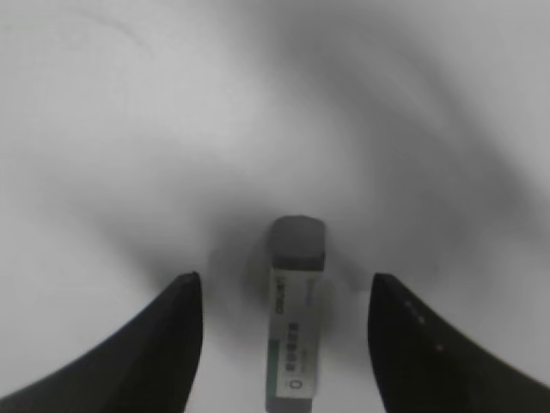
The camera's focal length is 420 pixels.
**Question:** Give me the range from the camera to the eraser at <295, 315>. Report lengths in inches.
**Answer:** Its depth is about 5.0 inches.

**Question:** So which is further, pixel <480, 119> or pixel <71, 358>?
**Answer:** I think pixel <71, 358>.

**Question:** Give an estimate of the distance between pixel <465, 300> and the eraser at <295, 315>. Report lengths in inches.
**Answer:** They're about 2.1 inches apart.

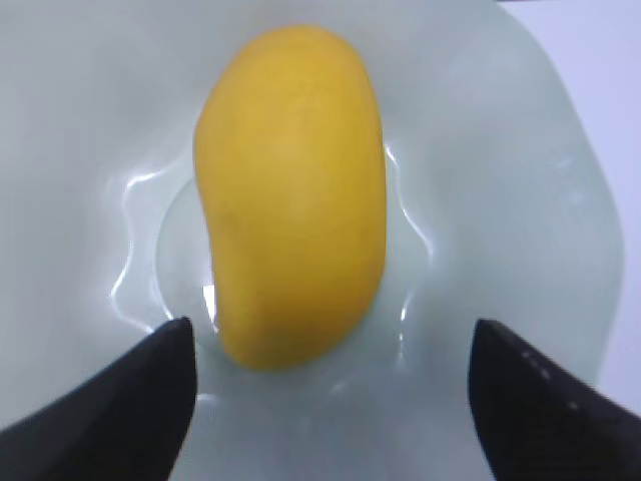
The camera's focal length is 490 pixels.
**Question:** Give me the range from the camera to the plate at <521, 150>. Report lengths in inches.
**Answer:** Its depth is about 6.3 inches.

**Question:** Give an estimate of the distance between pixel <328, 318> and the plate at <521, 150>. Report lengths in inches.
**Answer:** They're about 3.2 inches apart.

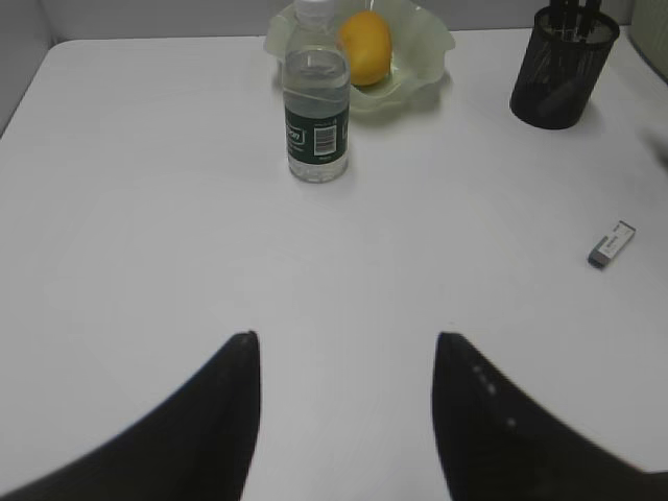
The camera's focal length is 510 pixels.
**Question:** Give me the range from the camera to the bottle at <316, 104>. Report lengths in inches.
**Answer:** Its depth is about 17.0 inches.

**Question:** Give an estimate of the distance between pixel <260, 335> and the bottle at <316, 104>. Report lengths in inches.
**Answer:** They're about 7.7 inches apart.

